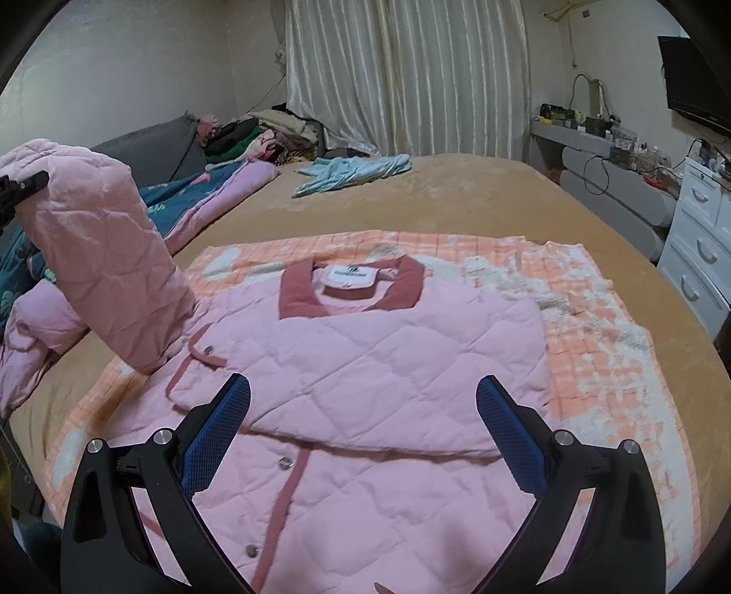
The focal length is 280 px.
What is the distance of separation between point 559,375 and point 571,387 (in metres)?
0.02

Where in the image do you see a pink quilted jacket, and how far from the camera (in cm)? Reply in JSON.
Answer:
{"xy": [365, 365], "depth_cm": 28.2}

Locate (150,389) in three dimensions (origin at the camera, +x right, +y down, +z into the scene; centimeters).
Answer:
(-30.2, 12.7, 29.7)

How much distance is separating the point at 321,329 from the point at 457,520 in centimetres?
25.4

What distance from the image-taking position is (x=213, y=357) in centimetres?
31.4

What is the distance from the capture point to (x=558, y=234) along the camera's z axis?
0.56 meters

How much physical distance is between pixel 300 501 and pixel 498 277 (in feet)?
1.41

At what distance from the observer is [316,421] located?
23.9cm

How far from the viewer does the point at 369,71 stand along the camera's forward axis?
1.84 m

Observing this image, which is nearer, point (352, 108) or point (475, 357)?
point (475, 357)

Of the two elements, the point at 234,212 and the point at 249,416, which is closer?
the point at 249,416

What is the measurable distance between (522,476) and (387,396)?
0.20m

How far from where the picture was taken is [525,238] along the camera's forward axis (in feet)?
1.81

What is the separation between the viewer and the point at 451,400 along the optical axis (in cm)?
24.5

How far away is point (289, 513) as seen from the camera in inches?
7.34

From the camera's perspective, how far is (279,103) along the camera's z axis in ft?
7.01

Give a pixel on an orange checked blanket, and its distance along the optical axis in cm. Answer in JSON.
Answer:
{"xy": [594, 329], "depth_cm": 31.6}

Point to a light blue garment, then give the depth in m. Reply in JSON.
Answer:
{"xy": [352, 171], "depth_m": 0.988}

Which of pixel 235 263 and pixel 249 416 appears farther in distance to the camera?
pixel 235 263

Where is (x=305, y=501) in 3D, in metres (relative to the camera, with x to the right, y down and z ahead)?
(-0.051, 0.177, 0.196)
